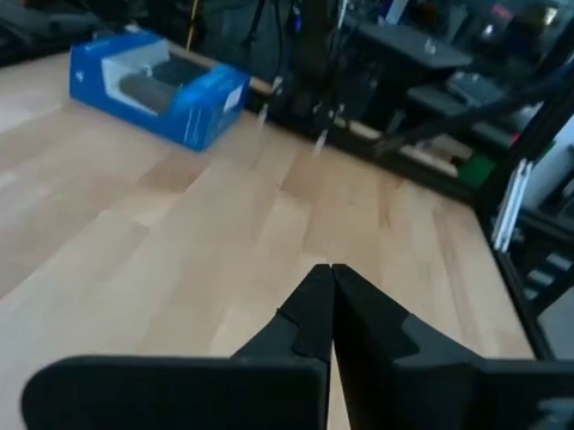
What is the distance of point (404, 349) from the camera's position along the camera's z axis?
60 millimetres

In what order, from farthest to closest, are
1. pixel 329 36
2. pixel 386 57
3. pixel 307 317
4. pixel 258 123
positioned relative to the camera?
pixel 386 57, pixel 258 123, pixel 329 36, pixel 307 317

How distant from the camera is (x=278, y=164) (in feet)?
1.833

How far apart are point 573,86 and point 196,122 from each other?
0.537 m

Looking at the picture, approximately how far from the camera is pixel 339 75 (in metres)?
0.597

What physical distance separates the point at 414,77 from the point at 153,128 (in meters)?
0.747

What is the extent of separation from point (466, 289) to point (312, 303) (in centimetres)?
45.8

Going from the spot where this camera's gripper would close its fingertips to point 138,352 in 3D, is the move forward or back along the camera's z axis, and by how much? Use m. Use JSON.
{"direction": "forward", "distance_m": 0.154}

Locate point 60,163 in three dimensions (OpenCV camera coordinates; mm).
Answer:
(-228, -52, 390)

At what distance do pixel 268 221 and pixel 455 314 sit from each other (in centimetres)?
23.3

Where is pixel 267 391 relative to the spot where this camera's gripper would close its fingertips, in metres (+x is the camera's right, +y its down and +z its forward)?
(-0.013, -0.004, -0.074)

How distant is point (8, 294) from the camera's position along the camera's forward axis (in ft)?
0.862

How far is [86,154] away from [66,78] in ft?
0.635

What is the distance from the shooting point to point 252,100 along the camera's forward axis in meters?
0.676

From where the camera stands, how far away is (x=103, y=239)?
13.07 inches

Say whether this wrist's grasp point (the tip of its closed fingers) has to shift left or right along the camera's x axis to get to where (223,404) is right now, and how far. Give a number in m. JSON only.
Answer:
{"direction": "left", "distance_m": 0.017}

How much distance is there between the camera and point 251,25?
3.259m

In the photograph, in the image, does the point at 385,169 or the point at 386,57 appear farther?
the point at 386,57

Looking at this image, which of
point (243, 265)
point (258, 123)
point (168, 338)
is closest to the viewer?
point (168, 338)

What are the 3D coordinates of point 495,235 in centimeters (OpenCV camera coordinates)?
(33.2, 3.3, 60.7)

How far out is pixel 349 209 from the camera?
0.527 metres

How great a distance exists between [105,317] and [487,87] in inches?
52.37

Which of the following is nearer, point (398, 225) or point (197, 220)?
point (197, 220)

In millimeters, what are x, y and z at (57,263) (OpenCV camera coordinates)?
(-176, 37, 296)

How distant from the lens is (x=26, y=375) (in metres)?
0.228

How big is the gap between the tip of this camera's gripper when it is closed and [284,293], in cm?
25.5

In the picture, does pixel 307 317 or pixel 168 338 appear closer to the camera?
pixel 307 317
